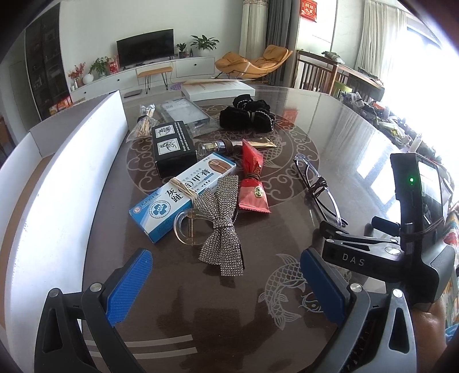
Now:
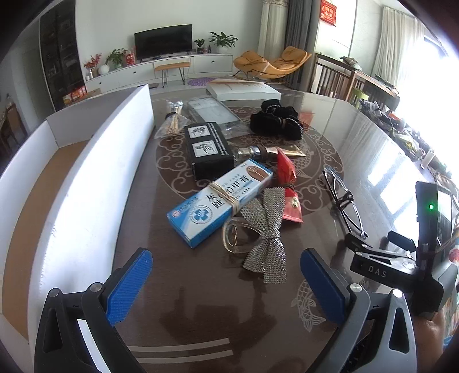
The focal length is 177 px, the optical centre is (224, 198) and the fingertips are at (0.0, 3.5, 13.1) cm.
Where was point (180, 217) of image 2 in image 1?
[140, 213]
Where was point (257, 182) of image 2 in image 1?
[218, 174]
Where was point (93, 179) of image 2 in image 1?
[62, 181]
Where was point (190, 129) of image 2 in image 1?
[157, 129]
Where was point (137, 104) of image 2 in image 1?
[108, 110]
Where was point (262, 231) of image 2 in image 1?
[213, 220]
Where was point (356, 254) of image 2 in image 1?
[326, 241]
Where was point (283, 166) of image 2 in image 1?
[248, 157]
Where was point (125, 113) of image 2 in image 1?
[95, 119]
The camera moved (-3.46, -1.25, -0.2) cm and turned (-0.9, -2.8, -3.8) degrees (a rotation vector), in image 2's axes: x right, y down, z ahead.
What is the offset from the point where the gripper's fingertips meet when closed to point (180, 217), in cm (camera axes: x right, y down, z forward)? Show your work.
Same point in image 1: (140, 213)
Lens distortion: too large to triangulate
Depth by eye ≈ 17.7 cm
Right of the camera ≈ -4.6 cm
Down from the camera ≈ 1.9 cm
From the fingertips = (right, down, depth) - fingertips = (-4.6, 1.9, 17.7) - (0.0, 3.5, 13.1) = (-4.6, -1.6, 4.6) cm
Between the fingers? no
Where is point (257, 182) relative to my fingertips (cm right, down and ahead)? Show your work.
Same point in image 1: (218, 174)
Lens distortion: small
With the camera's turn undone = (218, 174) rotated by (0.9, 2.8, 3.8) degrees = (228, 171)
Disparity in x = 228 - 257 = -29 px
Pixels from centre = 228 - 224 = 4 px
Depth = (focal length · move right - pixels from centre · move ahead) / disparity = (177 · (-3.46) - 4 · (-0.2)) / (-29) = (-612.42 - (-0.8)) / (-29) = -611.62 / (-29) = 21.1 cm
Right of the camera = (x - centre x) · depth / focal length = (257 - 224) · 21.1 / 177 = 3.9 cm
Down from the camera = (y - centre y) · depth / focal length = (182 - 198) · 21.1 / 177 = -1.9 cm
From the fingertips = (right, down, depth) - fingertips = (3.9, -1.9, 21.1) - (0.0, 3.5, 13.1) = (3.9, -5.4, 8.0) cm
Between the fingers? no
